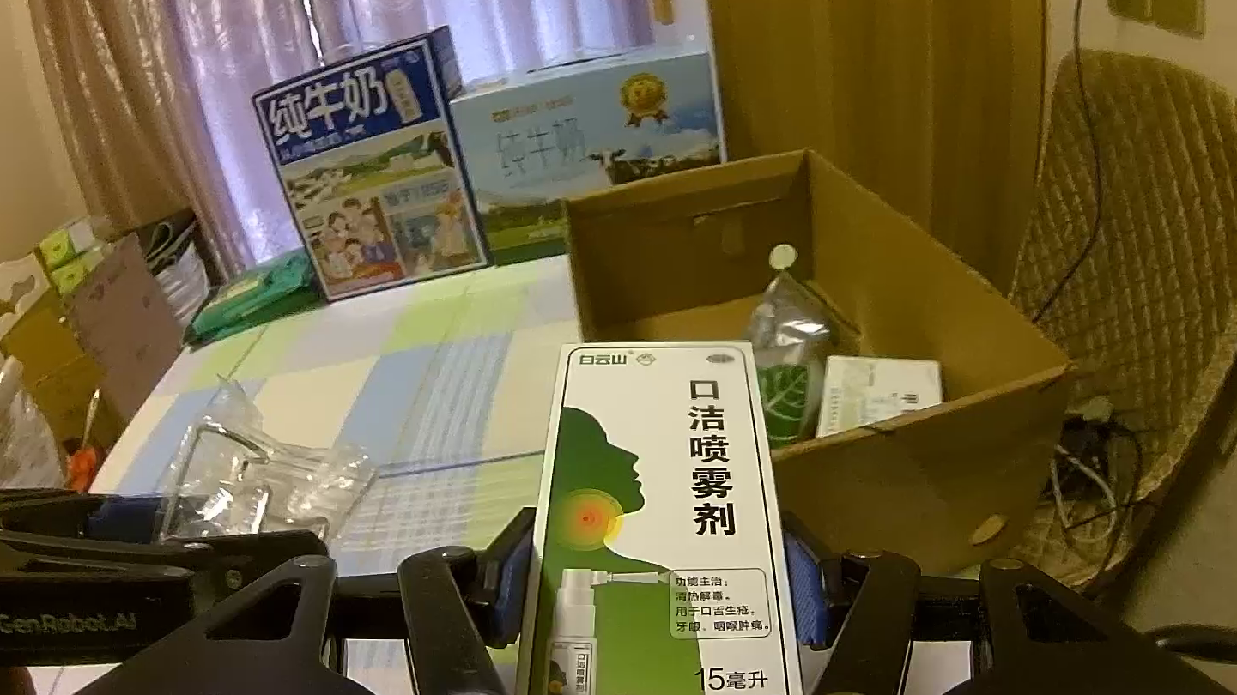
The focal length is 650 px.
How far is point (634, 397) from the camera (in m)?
0.153
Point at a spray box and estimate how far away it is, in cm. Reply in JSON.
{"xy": [660, 595], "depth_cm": 11.5}
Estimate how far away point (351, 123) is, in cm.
60.5
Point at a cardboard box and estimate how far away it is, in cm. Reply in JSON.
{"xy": [551, 134], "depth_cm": 63.6}
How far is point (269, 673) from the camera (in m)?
0.055
